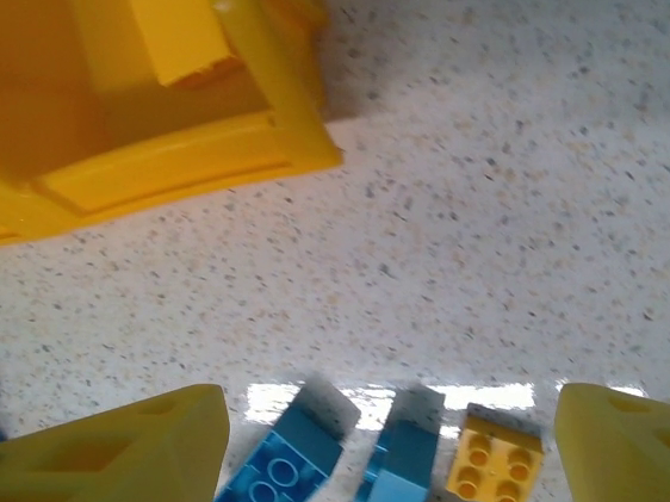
- If this image had been mistakenly mirrored left-to-right, on which side of the lone yellow brick at (175, 11) would the small yellow brick at (490, 458) appear, right or left?
= left
- Which way in the image should the small yellow brick at (490, 458) be dragged so it ends up nearer the lone yellow brick at (175, 11), left or right?
= left
